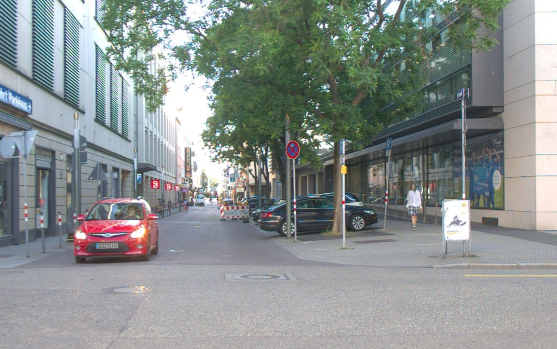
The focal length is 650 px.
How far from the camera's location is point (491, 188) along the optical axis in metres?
25.1

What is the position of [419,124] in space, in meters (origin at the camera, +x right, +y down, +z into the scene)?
(6.53, -2.19, 30.38)

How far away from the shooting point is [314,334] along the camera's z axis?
271 inches

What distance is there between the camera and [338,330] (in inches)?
280

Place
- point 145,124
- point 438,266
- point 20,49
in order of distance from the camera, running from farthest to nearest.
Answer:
point 145,124
point 20,49
point 438,266

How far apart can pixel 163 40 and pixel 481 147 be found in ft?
44.1

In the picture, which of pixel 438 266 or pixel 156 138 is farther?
pixel 156 138

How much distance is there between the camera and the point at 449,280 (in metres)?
11.2

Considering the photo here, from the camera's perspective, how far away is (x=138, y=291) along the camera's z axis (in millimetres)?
9716

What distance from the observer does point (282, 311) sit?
8.06 meters

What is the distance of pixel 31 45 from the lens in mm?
23737

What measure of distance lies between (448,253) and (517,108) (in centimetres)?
954

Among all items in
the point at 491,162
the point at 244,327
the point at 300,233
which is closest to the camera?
the point at 244,327

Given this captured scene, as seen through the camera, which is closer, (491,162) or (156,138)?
(491,162)

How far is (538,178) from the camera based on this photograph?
70.5ft

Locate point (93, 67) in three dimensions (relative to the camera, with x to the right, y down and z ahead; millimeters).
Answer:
(-10174, -5582, 35279)

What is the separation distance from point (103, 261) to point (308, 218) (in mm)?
11006

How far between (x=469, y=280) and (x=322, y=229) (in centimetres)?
1600

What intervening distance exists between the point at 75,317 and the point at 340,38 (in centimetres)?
1032

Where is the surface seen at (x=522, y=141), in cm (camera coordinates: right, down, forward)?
(835, -108, 2252)

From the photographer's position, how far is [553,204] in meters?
21.4

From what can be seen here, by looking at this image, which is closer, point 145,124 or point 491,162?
point 491,162

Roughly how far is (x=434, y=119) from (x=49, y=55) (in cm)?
1637
